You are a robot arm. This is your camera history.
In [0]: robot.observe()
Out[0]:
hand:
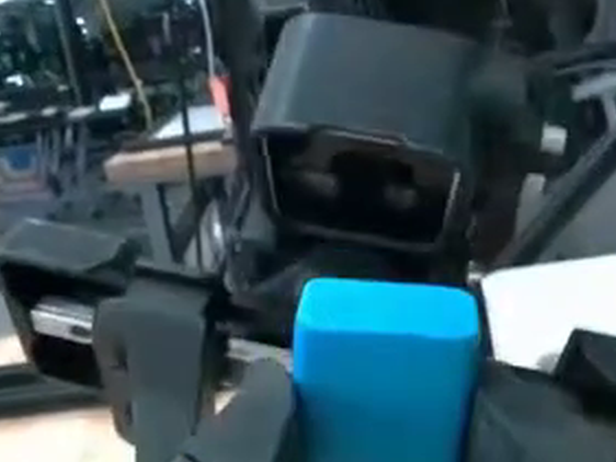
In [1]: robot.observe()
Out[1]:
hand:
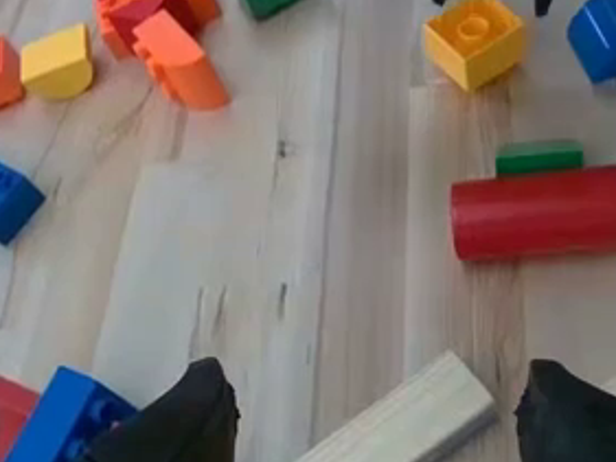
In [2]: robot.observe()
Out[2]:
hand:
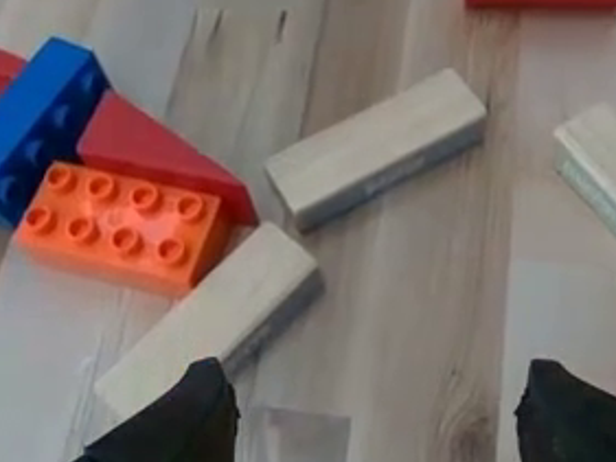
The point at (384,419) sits twenty-one centimetres from the camera.
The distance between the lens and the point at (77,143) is twenty-four centimetres.
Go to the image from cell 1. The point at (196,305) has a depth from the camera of thirty centimetres.
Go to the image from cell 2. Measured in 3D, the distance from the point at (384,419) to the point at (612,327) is eight centimetres.
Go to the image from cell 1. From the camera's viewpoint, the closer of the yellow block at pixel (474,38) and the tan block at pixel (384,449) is the tan block.
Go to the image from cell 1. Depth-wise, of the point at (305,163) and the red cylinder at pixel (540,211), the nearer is the red cylinder at pixel (540,211).
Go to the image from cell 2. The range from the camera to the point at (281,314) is twenty-two centimetres.
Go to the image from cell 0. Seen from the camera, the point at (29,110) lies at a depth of four hundred eighteen centimetres.
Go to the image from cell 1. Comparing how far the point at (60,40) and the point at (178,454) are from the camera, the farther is the point at (60,40).
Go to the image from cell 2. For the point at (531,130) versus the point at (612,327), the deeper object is the point at (531,130).
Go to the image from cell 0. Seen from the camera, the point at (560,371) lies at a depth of eighteen centimetres.
